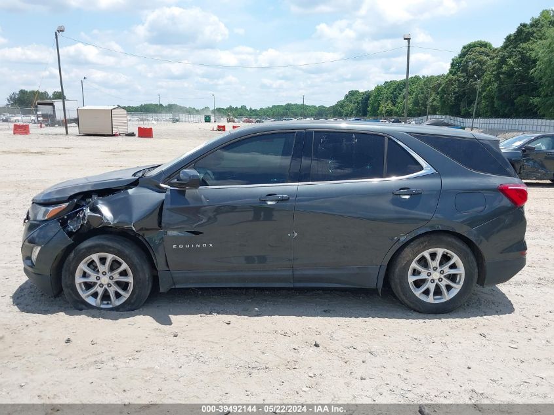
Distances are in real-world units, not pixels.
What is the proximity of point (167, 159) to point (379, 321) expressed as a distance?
58.1 ft

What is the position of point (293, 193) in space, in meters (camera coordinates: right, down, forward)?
(0.15, -0.13, 4.55)

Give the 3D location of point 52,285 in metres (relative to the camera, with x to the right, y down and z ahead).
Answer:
(-2.14, 0.74, 4.67)

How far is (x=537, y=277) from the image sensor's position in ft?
18.8

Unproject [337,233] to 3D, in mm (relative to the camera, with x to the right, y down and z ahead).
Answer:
(560, 238, 4563)

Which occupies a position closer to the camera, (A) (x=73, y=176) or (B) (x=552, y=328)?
(B) (x=552, y=328)

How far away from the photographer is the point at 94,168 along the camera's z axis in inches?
669

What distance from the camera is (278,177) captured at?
4641mm

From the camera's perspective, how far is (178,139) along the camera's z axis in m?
39.5

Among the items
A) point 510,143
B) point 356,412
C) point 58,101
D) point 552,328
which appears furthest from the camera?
point 58,101

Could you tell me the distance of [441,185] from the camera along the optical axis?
15.2 feet

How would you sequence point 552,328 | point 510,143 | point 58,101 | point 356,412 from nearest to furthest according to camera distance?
point 356,412 < point 552,328 < point 510,143 < point 58,101

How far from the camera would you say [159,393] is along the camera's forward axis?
3335 millimetres

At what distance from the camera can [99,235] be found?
4.66 meters

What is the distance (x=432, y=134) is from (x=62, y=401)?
3.92 meters

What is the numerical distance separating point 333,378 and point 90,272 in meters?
2.47

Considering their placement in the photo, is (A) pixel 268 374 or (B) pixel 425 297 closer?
(A) pixel 268 374

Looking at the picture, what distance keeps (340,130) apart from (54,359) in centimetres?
319

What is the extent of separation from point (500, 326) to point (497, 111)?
277ft

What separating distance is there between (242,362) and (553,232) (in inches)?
255

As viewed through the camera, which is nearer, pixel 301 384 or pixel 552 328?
pixel 301 384

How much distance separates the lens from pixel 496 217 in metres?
4.62

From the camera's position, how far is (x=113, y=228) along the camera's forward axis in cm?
462
